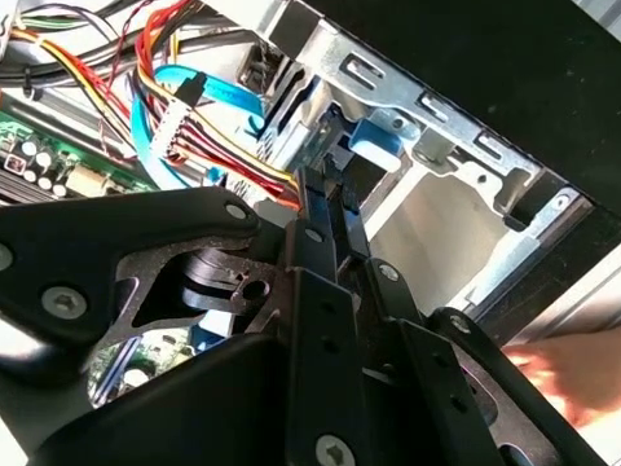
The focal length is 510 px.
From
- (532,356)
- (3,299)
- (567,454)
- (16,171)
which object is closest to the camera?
(3,299)

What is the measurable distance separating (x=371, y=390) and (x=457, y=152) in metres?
0.10

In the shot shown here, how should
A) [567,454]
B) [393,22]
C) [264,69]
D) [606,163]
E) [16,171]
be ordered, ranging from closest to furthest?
[567,454]
[393,22]
[606,163]
[264,69]
[16,171]

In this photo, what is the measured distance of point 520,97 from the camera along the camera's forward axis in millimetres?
140

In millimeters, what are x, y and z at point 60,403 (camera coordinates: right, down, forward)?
(-34, 23, 68)

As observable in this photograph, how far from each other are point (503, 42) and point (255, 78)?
0.499 feet

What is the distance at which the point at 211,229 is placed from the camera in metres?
0.10

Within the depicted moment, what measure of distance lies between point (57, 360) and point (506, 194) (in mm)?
144

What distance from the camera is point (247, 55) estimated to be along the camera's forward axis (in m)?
0.26

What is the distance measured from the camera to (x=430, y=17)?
0.13 m

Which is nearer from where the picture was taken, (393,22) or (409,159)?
(393,22)

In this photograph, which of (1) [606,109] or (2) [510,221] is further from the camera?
(2) [510,221]

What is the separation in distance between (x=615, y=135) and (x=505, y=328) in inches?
2.92

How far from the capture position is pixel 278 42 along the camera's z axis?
0.13m

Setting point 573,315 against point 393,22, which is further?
point 573,315

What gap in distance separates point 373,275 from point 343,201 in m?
0.03

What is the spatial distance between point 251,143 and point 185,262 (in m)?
0.13

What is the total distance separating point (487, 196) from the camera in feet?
0.57

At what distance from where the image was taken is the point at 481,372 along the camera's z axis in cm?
11.1

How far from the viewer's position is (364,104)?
158 mm

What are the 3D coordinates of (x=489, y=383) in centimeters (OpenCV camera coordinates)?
(3.8, 3.2, 10.9)

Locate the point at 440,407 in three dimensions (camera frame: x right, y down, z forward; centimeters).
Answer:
(2.1, 2.8, 8.2)

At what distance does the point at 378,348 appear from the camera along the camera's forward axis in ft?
0.35
